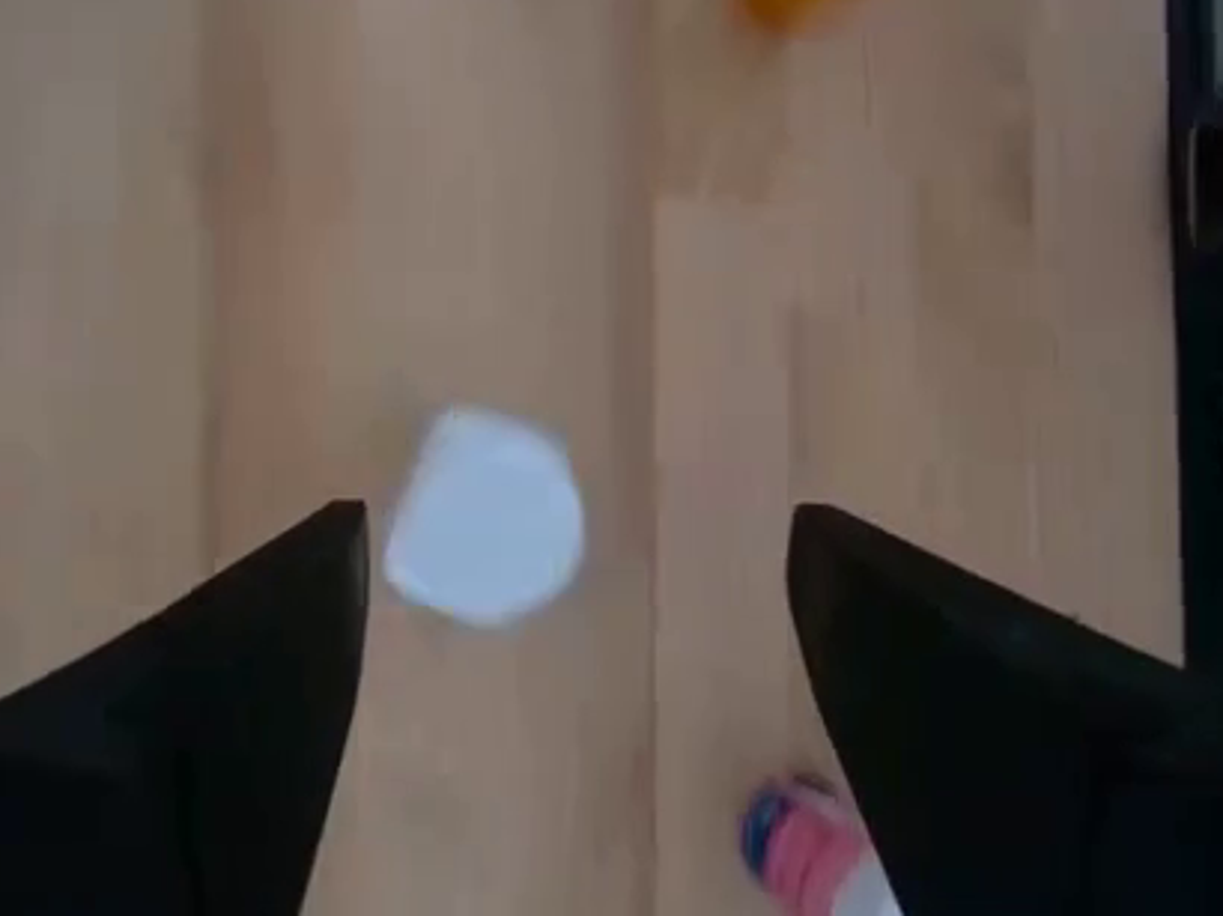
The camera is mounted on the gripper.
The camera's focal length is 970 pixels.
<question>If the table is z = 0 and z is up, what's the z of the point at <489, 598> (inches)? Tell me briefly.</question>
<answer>Relative to the table, the height of the point at <489, 598> is 3.1 inches.</answer>
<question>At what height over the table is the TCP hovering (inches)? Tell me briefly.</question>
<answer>To bring its tips level with the table, the hand must descend 7.6 inches.</answer>
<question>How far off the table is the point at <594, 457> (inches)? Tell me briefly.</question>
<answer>The point at <594, 457> is 0.0 inches above the table.</answer>
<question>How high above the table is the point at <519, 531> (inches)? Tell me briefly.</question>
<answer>The point at <519, 531> is 3.4 inches above the table.</answer>
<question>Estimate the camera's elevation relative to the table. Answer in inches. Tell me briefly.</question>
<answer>The lens's height over the table is 11.8 inches.</answer>
